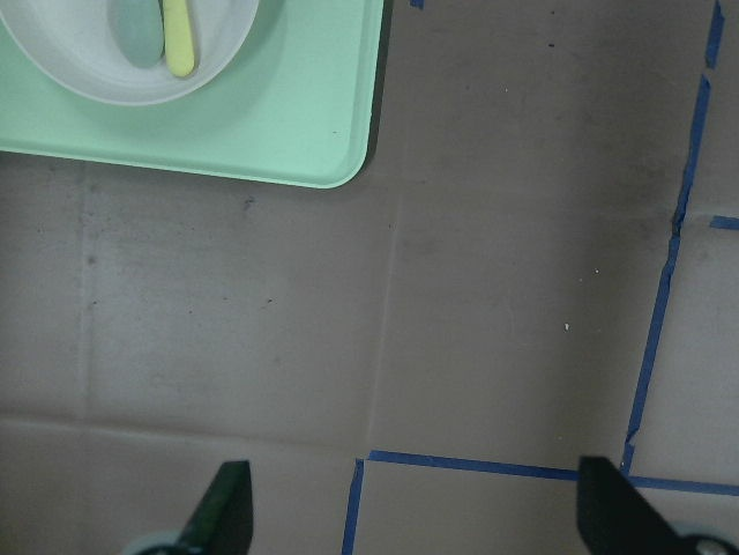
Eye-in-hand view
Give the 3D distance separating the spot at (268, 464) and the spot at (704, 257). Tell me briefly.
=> Close to 0.414 meters.
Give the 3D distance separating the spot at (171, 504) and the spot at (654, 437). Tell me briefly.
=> Close to 0.436 meters.
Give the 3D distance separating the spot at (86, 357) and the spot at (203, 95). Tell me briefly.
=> Close to 0.243 meters.
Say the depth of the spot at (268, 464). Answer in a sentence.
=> I'd estimate 0.476 meters.
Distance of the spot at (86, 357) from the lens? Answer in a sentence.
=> I'd say 0.459 meters.
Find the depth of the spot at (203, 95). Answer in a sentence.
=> The spot at (203, 95) sits about 0.423 meters away.
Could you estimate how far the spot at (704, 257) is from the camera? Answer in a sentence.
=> Its depth is about 0.450 meters.
